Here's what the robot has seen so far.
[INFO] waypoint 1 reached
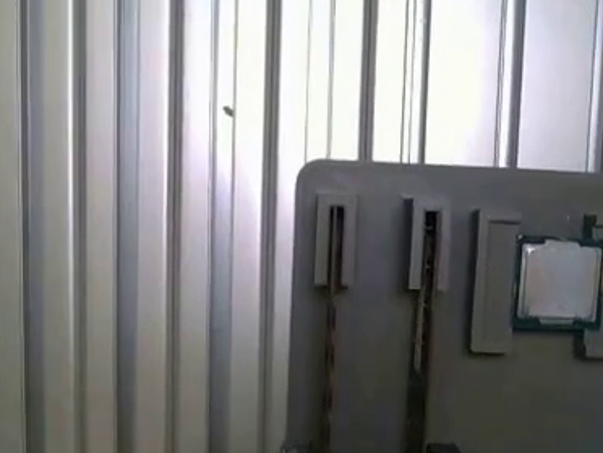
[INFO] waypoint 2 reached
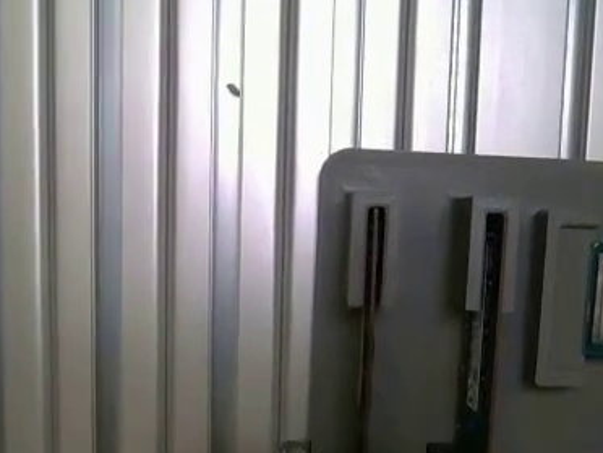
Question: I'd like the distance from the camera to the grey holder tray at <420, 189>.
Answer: About 0.210m.

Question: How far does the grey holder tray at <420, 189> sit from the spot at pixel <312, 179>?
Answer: About 0.037m.

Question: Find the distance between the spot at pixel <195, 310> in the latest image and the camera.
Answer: About 0.220m.

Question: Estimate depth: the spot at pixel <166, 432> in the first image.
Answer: About 0.272m.

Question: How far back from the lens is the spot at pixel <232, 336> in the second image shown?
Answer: About 0.220m.

